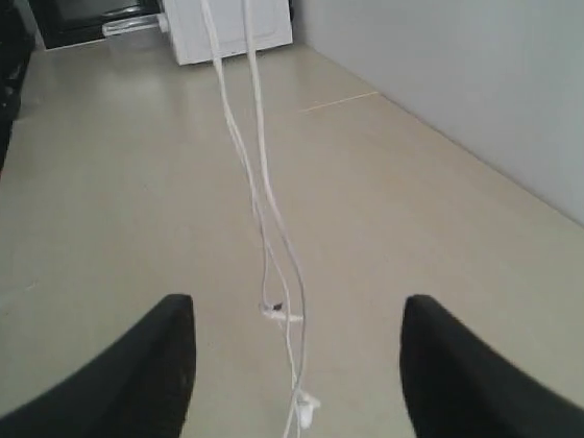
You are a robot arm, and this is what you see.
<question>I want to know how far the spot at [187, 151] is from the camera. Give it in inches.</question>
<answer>35.8 inches</answer>
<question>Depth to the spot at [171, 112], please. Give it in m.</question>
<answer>1.068 metres</answer>
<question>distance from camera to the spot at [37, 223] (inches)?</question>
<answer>30.2 inches</answer>
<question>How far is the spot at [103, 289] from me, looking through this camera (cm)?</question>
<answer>63.0 centimetres</answer>
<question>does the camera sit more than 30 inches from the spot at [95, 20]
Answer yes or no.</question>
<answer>yes</answer>
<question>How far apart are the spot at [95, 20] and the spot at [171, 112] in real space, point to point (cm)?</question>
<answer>77.1 centimetres</answer>
